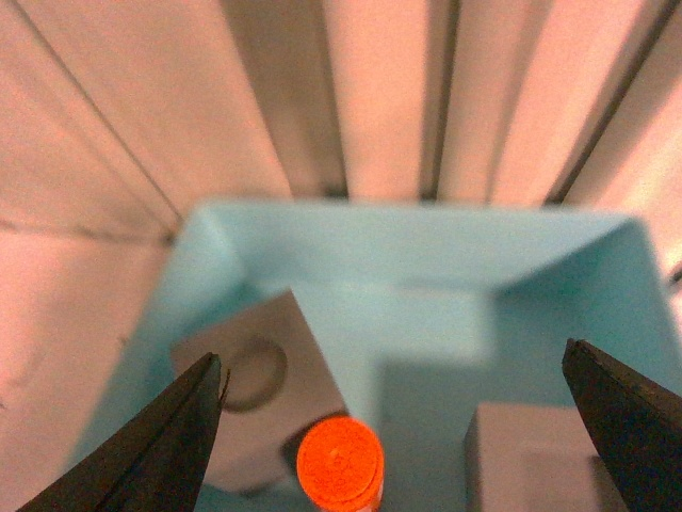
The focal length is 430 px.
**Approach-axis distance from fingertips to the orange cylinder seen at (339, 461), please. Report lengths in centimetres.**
Roughly 6.3 centimetres.

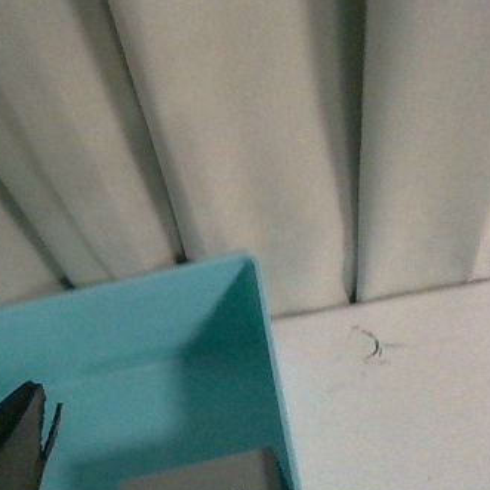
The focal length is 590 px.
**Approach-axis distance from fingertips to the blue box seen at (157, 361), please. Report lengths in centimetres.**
Roughly 29.2 centimetres.

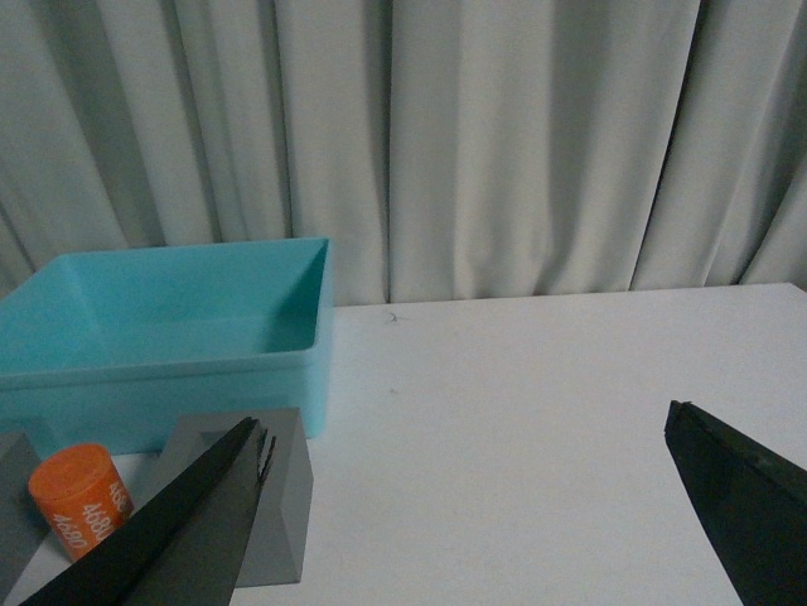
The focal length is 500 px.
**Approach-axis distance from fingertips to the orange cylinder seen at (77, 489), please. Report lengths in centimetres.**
Roughly 14.5 centimetres.

